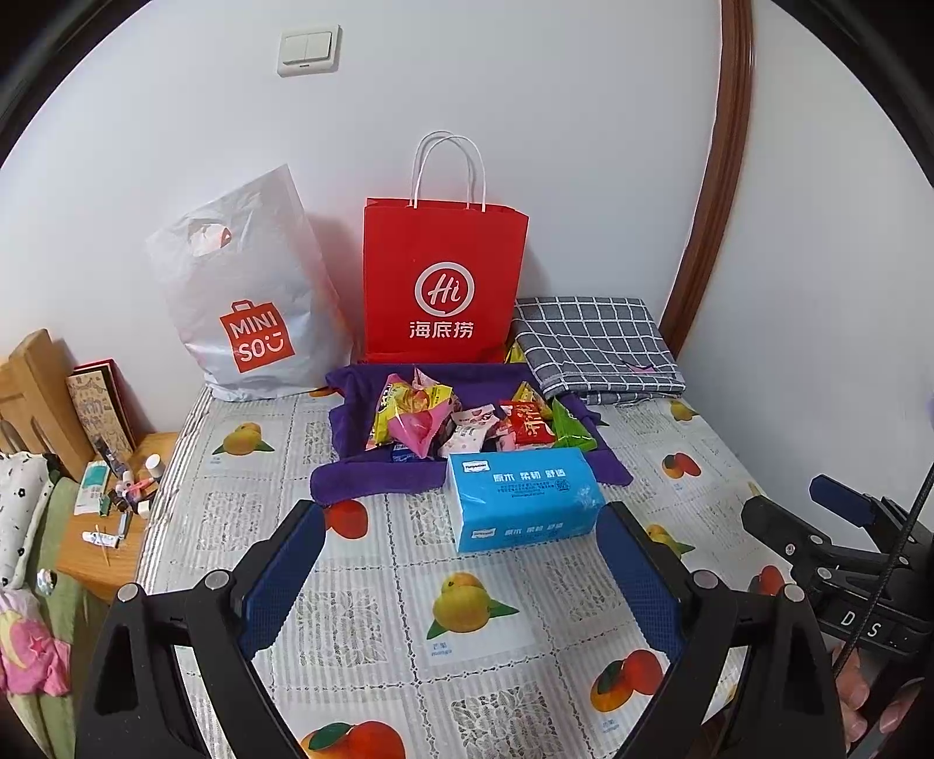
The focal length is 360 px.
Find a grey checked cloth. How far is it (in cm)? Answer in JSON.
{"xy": [598, 349], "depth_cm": 61.5}
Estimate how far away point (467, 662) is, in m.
0.249
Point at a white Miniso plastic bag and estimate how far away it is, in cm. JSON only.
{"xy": [251, 299], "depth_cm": 38.5}
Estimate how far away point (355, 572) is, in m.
0.307
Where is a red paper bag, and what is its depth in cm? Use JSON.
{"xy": [442, 264], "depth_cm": 46.2}
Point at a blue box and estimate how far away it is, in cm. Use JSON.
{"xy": [511, 499], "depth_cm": 33.0}
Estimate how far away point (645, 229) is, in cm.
60.6
